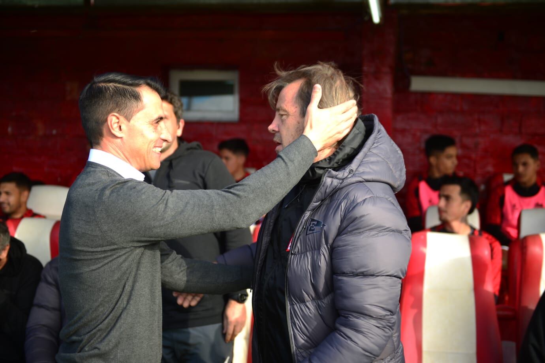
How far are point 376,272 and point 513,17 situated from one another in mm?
4917

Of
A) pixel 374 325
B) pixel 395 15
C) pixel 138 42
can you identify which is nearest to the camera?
pixel 374 325

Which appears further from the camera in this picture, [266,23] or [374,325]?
[266,23]

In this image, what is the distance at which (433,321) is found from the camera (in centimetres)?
294

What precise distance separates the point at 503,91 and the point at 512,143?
541mm

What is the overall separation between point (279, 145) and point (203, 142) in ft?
13.2

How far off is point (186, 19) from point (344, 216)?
14.6ft

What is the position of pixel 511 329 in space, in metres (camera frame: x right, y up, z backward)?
(1.34, -0.83, -3.02)

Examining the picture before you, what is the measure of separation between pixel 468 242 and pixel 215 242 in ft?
4.76

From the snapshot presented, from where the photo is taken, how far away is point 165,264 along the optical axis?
1913mm

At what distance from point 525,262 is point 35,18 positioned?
509 cm

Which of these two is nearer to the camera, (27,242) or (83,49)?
(27,242)

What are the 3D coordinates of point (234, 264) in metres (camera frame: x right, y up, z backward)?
(-0.15, -0.32, -2.06)

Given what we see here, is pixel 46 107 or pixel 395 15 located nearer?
pixel 395 15

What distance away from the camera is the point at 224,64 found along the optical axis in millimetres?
5652

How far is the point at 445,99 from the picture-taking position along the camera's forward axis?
560 centimetres

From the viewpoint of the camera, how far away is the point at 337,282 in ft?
4.83

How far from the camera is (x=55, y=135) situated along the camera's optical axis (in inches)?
231

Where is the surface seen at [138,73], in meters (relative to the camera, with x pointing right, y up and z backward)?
(-1.42, 1.15, -5.73)

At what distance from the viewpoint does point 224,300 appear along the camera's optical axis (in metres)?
2.47

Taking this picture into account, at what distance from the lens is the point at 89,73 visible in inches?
228

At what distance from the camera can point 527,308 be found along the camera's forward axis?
2863mm

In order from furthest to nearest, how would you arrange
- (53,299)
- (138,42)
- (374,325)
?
(138,42), (53,299), (374,325)
